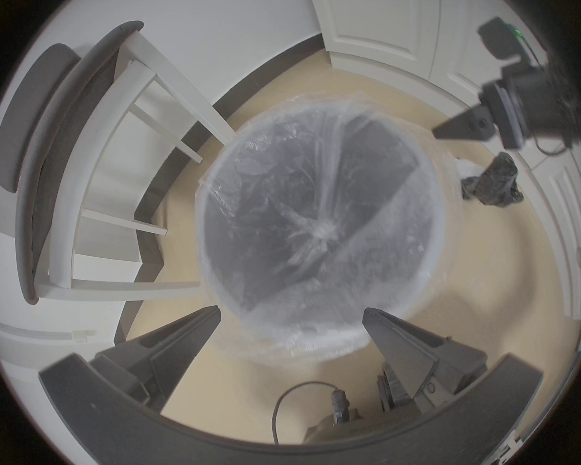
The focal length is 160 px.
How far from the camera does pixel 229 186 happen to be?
0.17 m

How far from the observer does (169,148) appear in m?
0.49

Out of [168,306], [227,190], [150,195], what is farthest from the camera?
[150,195]

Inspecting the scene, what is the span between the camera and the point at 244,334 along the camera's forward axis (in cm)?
35.1

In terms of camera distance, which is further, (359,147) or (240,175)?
(240,175)

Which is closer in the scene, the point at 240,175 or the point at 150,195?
the point at 240,175

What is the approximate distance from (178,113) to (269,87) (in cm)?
40.3

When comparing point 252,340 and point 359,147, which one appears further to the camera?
point 252,340

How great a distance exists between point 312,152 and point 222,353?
524 millimetres

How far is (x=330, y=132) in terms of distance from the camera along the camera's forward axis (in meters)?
0.15

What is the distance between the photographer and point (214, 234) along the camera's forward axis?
161 millimetres

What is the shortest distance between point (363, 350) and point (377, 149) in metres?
0.36

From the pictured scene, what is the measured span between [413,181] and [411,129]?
405mm

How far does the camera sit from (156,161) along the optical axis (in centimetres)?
48.2

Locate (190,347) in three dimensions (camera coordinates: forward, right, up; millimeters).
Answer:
(58, -49, -56)

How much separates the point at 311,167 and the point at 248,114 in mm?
562

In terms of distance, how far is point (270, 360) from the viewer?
316 millimetres

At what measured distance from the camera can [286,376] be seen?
0.972 ft

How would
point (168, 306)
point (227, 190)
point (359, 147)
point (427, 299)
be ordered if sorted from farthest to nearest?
point (168, 306) → point (427, 299) → point (227, 190) → point (359, 147)

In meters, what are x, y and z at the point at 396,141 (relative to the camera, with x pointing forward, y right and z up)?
(0.113, 0.095, 0.081)

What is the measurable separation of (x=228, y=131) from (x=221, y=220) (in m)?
0.18

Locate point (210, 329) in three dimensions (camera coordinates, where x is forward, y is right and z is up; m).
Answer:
(0.080, -0.048, -0.058)

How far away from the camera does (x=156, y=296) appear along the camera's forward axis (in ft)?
0.79
